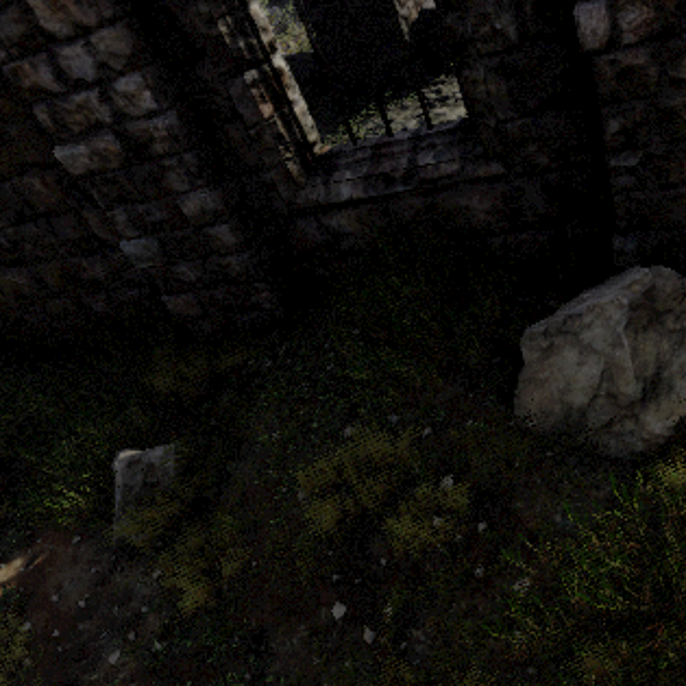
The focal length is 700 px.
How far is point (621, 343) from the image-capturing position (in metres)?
4.41

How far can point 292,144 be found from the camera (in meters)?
6.53

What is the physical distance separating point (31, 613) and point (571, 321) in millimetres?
5259

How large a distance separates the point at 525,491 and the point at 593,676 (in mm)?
1601

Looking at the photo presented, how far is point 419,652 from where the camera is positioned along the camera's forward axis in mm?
4021

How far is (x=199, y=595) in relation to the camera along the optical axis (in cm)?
542

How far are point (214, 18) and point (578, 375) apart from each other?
152 inches

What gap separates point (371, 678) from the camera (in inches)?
155

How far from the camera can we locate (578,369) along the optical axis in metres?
4.60

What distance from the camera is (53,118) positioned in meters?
6.63

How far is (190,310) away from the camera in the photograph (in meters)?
7.68

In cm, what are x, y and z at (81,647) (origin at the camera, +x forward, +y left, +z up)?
(580, 212, -255)

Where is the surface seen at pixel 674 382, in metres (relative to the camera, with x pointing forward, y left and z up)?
(4.32, -2.18, -0.26)

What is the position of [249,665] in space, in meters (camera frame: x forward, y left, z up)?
(4.92, 0.66, -2.36)

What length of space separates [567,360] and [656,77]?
6.16 ft

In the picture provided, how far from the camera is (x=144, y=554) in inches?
245

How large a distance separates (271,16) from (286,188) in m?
10.2

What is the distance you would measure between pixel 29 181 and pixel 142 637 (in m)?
4.69
